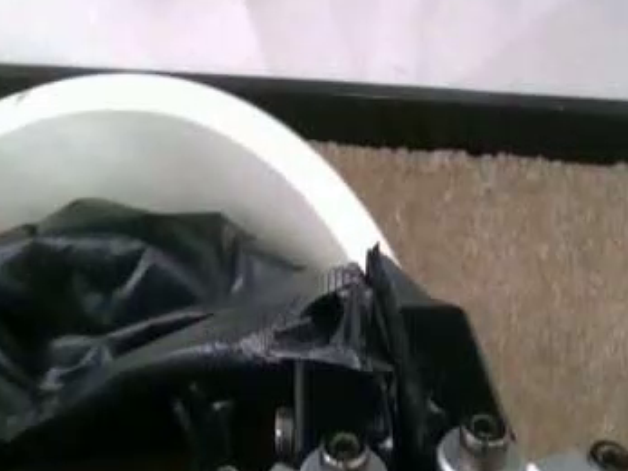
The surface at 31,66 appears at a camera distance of 57.4 cm.
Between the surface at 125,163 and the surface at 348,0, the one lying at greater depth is the surface at 348,0.
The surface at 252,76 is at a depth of 52.6 cm.
